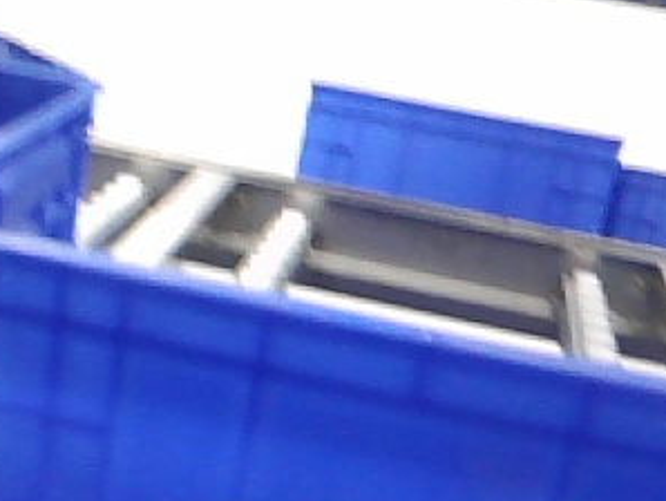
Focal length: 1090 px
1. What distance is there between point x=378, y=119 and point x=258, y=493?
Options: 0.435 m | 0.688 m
0.688 m
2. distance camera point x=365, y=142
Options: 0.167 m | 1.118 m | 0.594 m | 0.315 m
1.118 m
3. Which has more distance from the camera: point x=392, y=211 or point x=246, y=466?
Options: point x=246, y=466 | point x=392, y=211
point x=392, y=211
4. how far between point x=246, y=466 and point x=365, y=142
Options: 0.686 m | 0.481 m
0.686 m
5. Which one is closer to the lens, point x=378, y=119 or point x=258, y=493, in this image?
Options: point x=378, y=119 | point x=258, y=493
point x=258, y=493
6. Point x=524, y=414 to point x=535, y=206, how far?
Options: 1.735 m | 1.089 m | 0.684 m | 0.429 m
0.684 m
